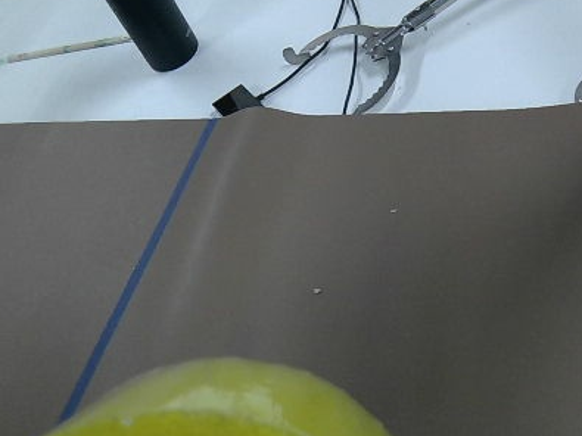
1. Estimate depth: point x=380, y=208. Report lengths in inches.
19.1in
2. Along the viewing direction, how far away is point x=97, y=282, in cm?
54.6cm
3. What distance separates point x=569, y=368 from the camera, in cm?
36.4cm
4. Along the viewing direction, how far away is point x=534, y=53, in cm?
67.2cm
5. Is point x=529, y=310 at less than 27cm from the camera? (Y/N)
N
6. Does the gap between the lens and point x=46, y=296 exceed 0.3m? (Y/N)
Y
